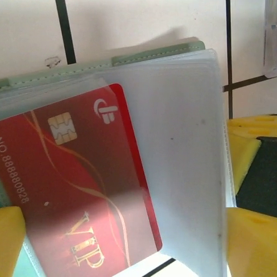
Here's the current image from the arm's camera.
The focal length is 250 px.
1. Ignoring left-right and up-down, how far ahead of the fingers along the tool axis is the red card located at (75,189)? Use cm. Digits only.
0.6
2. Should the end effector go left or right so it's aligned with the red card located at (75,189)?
left
